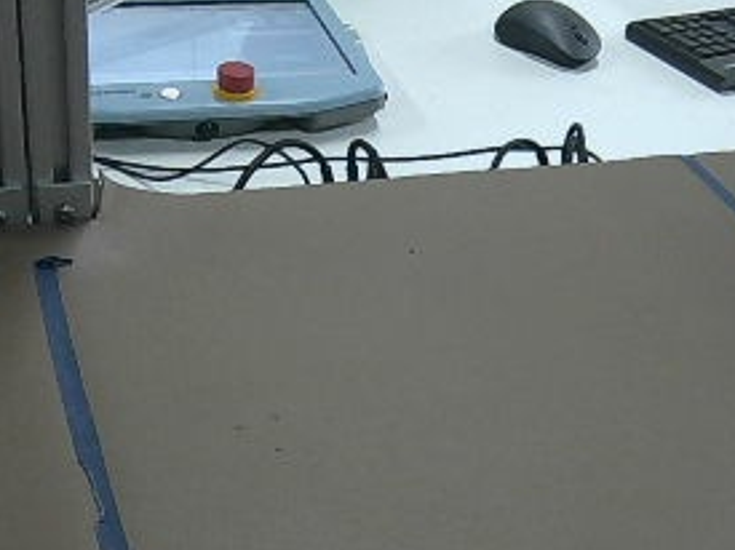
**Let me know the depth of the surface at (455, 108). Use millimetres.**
About 1055 millimetres from the camera.

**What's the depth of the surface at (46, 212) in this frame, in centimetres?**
62.8 centimetres or so.

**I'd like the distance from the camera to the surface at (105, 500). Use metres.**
0.482 metres, roughly.

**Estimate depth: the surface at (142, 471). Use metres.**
The camera is 0.498 metres from the surface at (142, 471).

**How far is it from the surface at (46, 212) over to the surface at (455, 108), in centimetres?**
I get 49.9 centimetres.

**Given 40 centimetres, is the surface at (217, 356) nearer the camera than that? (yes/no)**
No

